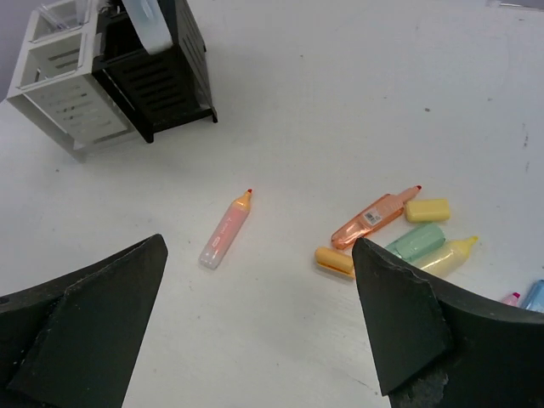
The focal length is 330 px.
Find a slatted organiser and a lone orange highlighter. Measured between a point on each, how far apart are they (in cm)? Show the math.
Slatted organiser: at (65, 93), depth ≈ 39.7 cm
Lone orange highlighter: at (226, 231), depth ≈ 37.9 cm
Difference in the image plane ≈ 25.8 cm
Depth difference = 39.7 - 37.9 = 1.8 cm
Straight-line distance = √(difference in the image plane² + depth difference²) = √(25.8² + 1.8²) = 25.9 cm
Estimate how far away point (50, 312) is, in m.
0.073
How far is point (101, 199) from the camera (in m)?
0.456
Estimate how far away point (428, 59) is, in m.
0.456
